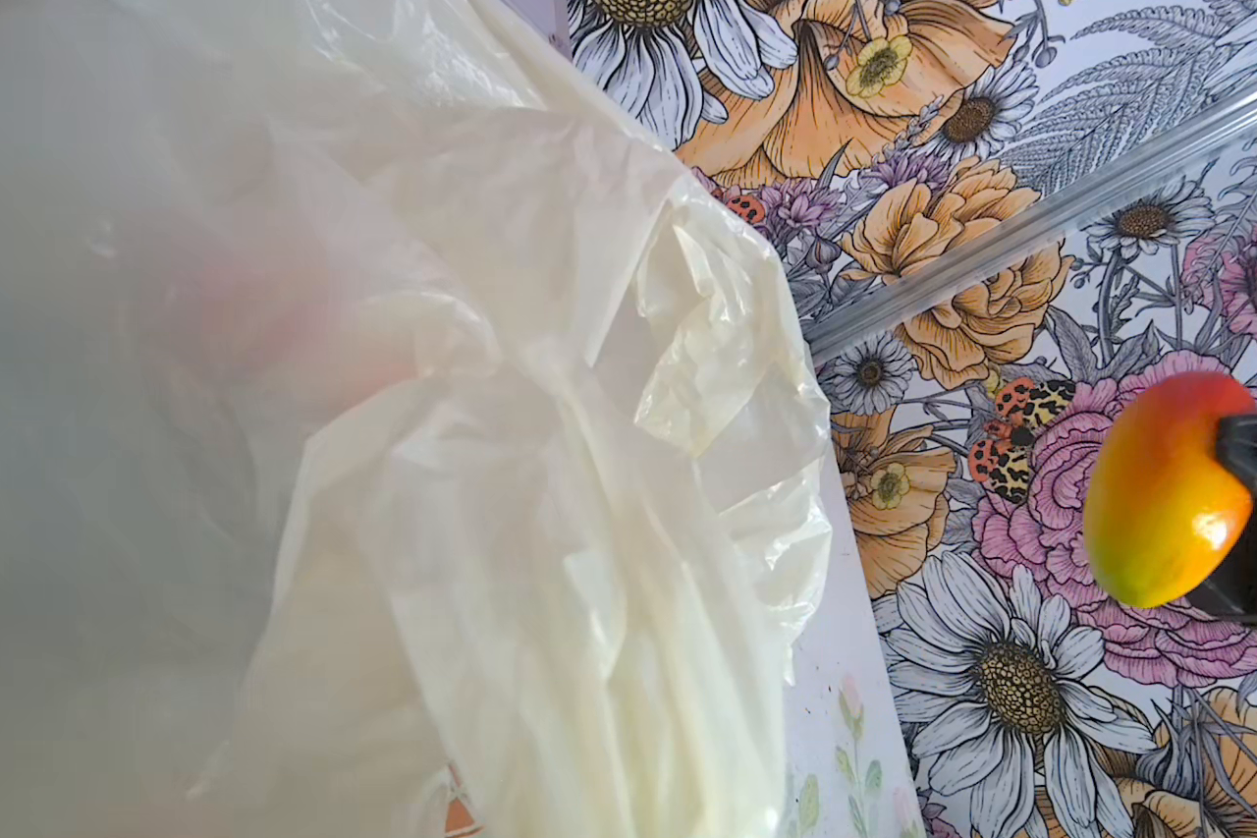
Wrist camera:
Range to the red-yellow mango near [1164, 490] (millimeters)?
approx. 230mm

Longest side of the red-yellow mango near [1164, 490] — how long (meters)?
approx. 0.079m

